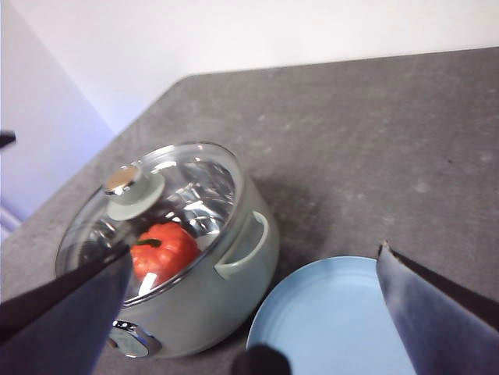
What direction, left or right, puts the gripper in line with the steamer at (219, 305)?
left
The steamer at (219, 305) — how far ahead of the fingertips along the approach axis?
~17.2 cm
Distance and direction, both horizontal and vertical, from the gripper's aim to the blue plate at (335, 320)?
right by 8.5 cm, down by 19.4 cm
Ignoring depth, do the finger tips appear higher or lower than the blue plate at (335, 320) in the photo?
higher
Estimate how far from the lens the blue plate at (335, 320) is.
~37.2 cm
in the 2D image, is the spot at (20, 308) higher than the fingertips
no
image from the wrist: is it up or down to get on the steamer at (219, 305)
down
